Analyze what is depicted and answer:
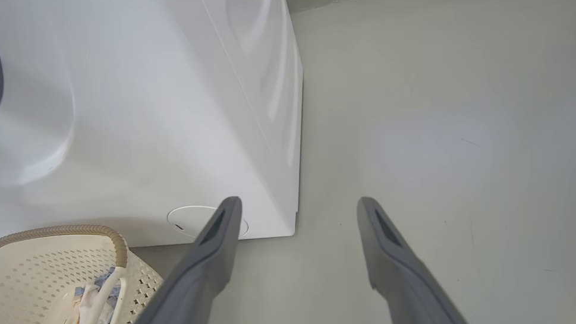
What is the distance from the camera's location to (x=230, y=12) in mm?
268

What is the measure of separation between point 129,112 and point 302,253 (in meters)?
0.287

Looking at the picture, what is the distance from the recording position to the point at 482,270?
1.088ft

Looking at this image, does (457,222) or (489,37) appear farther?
(489,37)

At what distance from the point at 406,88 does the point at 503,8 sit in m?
0.319

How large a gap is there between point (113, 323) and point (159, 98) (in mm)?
240

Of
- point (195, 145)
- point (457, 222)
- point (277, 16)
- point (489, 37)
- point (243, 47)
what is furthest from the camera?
point (489, 37)

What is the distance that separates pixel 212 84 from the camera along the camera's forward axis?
219mm

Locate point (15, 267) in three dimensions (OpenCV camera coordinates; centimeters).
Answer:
(-41.5, 16.2, 43.2)

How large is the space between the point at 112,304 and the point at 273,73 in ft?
1.106

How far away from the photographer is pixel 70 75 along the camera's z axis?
0.205 meters

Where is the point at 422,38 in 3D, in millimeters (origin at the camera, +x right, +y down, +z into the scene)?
(294, -270, 628)

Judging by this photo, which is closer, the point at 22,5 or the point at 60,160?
the point at 22,5

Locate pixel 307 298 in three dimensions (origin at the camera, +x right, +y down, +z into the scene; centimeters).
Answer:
(2.5, 17.4, 37.4)

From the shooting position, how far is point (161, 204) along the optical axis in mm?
351

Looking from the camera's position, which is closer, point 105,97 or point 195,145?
point 105,97

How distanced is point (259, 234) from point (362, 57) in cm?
45.6

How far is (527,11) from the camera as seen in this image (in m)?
0.582

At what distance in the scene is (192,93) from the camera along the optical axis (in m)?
0.213

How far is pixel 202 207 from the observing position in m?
0.353

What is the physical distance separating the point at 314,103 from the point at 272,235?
301 mm

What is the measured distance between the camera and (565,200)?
0.348 metres

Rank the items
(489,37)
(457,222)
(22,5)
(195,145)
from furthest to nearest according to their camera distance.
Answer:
(489,37)
(457,222)
(195,145)
(22,5)
